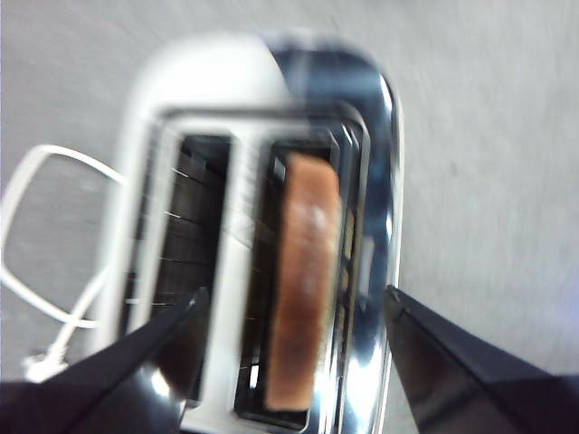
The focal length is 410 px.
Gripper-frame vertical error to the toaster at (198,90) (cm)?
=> up 5.7 centimetres
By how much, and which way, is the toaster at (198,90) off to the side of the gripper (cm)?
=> left 5.7 centimetres
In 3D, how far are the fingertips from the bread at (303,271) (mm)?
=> ~64 millimetres
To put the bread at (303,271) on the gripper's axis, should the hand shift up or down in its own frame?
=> down
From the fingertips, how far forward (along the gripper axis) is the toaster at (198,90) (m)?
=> ~0.135 metres
